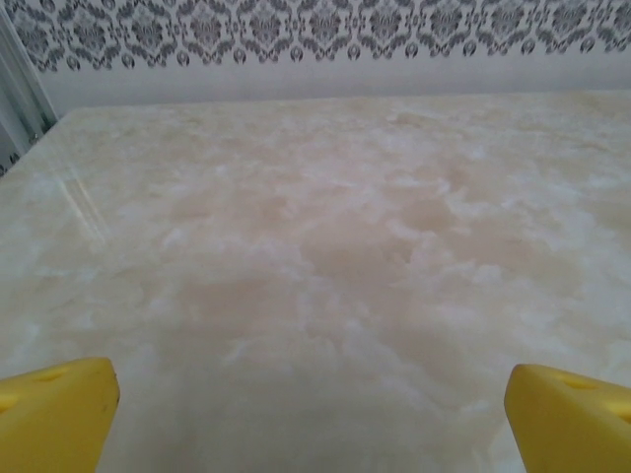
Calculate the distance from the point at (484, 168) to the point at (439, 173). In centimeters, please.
My estimate is 3.9 centimeters.
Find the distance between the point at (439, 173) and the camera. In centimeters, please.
Close to 31.0 centimeters.
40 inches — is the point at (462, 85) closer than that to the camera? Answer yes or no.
yes
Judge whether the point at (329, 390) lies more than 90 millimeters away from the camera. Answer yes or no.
yes
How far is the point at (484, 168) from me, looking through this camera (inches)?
It's roughly 12.4 inches from the lens.
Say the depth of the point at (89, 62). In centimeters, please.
Approximately 41.5 centimeters.
